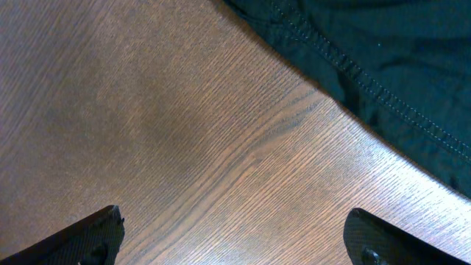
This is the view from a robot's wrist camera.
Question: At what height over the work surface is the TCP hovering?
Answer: 10.7 cm

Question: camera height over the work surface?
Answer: 19.3 cm

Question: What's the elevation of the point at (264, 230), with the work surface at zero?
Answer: 0.0 cm

